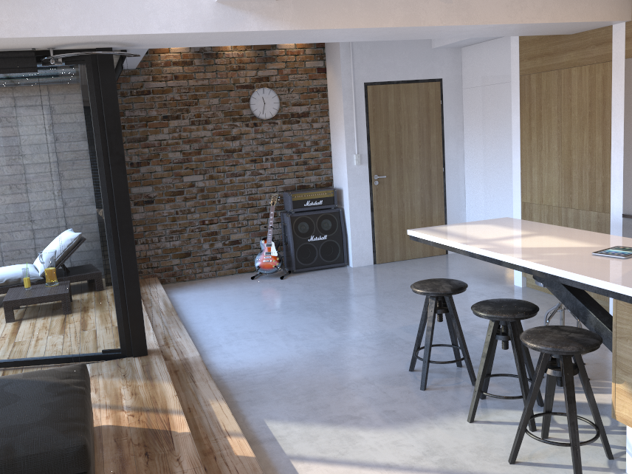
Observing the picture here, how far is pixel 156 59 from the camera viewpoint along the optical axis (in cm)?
717

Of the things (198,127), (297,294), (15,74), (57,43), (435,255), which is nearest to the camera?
(57,43)

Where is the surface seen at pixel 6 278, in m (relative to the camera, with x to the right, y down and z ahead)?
(-2.09, 0.28, 4.36)

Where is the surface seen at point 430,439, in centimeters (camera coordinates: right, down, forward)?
(60, 107, 345)

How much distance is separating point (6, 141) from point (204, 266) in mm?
3643

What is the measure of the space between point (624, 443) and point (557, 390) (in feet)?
2.23

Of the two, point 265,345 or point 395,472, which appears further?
point 265,345

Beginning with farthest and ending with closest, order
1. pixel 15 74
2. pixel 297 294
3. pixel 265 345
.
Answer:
1. pixel 297 294
2. pixel 265 345
3. pixel 15 74

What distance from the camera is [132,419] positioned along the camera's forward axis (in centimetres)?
344

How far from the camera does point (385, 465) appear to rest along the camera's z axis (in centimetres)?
322

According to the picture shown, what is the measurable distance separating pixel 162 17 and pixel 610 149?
3497 mm

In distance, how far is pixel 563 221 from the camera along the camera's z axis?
5.73 metres

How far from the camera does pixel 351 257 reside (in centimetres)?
779

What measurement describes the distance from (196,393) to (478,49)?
5.39 m

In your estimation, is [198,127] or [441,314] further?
[198,127]

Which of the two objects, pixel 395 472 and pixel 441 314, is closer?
pixel 395 472

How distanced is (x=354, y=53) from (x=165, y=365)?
4548 mm

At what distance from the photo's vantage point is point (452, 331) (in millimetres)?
4326

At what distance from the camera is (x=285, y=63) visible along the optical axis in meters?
7.65

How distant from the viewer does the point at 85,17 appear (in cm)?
360

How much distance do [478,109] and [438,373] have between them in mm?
4232

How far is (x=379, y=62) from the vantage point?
24.8 feet

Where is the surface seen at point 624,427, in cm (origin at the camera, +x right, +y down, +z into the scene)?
(161, 100, 347)
